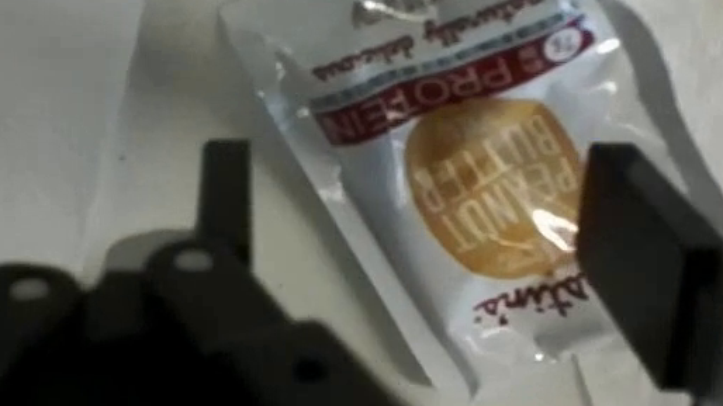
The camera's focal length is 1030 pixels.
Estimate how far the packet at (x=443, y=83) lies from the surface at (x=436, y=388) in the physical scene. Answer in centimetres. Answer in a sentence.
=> The estimated distance from the packet at (x=443, y=83) to the surface at (x=436, y=388) is 7.6 cm.
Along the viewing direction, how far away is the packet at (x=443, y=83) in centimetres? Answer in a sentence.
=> In camera coordinates, the packet at (x=443, y=83) has a depth of 20.0 cm.
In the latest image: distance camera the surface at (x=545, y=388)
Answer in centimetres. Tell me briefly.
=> The depth of the surface at (x=545, y=388) is 24.1 cm.
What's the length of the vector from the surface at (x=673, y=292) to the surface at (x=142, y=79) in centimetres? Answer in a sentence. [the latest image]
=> Between the surface at (x=673, y=292) and the surface at (x=142, y=79), the distance is 11.2 cm.
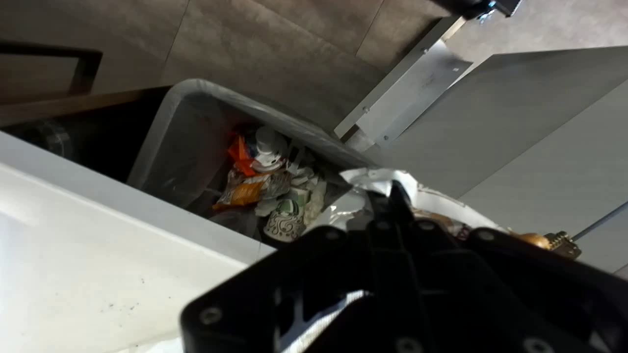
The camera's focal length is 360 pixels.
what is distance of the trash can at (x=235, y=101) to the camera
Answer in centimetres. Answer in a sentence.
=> The camera depth at the trash can at (x=235, y=101) is 51.1 cm.
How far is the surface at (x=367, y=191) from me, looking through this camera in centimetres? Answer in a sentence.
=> In this image, the depth of the surface at (x=367, y=191) is roughly 16.5 cm.
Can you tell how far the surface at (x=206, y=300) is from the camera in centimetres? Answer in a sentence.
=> From where the picture was taken, the surface at (x=206, y=300) is about 9.1 cm away.
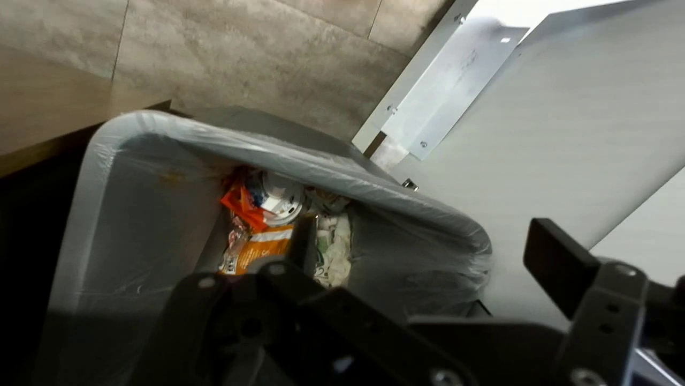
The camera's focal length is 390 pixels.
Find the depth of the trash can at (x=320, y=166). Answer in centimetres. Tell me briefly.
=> The depth of the trash can at (x=320, y=166) is 34.4 cm.
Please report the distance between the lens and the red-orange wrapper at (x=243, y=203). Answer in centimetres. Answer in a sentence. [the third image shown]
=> Along the camera's viewing axis, the red-orange wrapper at (x=243, y=203) is 51.5 cm out.
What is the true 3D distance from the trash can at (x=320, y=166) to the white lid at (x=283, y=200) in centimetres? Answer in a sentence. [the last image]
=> The Euclidean distance from the trash can at (x=320, y=166) to the white lid at (x=283, y=200) measures 20.6 cm.
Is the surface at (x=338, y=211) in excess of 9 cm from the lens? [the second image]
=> yes
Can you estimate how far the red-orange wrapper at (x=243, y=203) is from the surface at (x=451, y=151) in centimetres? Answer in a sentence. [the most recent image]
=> In the real scene, the surface at (x=451, y=151) and the red-orange wrapper at (x=243, y=203) are separated by 37.0 cm, point to point.
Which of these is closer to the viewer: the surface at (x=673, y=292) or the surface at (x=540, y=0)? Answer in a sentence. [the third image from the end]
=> When the surface at (x=673, y=292) and the surface at (x=540, y=0) are compared by distance to the camera, the closer is the surface at (x=673, y=292).
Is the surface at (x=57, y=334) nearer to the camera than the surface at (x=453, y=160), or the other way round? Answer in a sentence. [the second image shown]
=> In the comparison between the surface at (x=453, y=160) and the surface at (x=57, y=334), the closer to the camera is the surface at (x=57, y=334).
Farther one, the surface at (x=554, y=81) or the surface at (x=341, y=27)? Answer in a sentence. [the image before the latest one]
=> Comparing how far the surface at (x=554, y=81) and the surface at (x=341, y=27) are from the camera, the farther is the surface at (x=341, y=27).
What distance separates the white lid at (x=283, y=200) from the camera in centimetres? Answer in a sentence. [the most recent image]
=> The white lid at (x=283, y=200) appears at a camera distance of 53.8 cm.
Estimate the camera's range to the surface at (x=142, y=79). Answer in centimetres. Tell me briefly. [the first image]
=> The depth of the surface at (x=142, y=79) is 20.7 cm.
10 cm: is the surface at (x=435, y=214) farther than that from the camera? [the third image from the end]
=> yes
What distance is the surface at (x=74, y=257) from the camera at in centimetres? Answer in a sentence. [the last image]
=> The surface at (x=74, y=257) appears at a camera distance of 34.3 cm.
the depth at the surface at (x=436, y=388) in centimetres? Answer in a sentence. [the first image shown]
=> The surface at (x=436, y=388) lies at roughly 24.1 cm from the camera.
